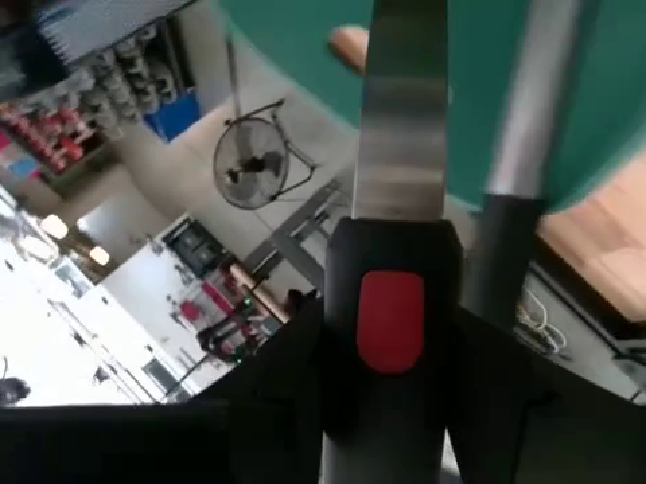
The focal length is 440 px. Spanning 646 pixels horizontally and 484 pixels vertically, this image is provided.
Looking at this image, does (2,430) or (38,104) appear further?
(38,104)

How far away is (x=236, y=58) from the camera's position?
8.420 ft

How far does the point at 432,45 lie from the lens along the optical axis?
86 millimetres

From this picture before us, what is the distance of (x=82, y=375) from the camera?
4.431 m

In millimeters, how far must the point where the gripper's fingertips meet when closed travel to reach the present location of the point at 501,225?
47

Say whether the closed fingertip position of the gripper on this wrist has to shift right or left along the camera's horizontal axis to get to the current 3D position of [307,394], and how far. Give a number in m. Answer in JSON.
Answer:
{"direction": "left", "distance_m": 0.017}

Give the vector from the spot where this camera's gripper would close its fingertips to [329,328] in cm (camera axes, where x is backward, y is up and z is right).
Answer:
(2.4, 0.3, -1.4)

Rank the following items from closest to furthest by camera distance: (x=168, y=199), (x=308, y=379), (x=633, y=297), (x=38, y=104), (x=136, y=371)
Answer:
(x=308, y=379) < (x=633, y=297) < (x=38, y=104) < (x=136, y=371) < (x=168, y=199)

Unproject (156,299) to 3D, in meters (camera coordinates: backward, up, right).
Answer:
(-4.798, -0.622, -1.803)

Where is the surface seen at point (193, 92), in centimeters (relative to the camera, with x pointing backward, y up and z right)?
(-350.3, 119.1, -102.8)

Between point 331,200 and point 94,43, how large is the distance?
98.83 inches

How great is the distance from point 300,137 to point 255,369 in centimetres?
265.3

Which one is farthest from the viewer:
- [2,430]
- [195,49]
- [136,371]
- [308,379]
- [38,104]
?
[136,371]

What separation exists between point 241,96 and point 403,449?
3.041 m

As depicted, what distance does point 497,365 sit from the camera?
6.8 centimetres

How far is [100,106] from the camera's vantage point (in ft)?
9.701

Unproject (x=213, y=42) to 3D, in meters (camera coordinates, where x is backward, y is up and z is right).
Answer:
(-2.637, 1.197, -0.655)

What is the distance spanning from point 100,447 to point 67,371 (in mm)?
5195

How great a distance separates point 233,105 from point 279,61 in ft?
10.223

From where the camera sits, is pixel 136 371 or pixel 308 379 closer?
pixel 308 379

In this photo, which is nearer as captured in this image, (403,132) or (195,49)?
(403,132)

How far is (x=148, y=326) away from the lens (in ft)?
15.635

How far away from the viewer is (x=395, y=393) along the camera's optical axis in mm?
81

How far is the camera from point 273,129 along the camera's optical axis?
260.1 centimetres

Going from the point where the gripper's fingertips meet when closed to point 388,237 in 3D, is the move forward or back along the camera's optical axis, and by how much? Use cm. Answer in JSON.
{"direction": "back", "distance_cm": 2.8}

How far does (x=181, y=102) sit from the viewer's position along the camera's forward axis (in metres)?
3.485

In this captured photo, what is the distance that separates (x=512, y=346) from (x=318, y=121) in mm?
2377
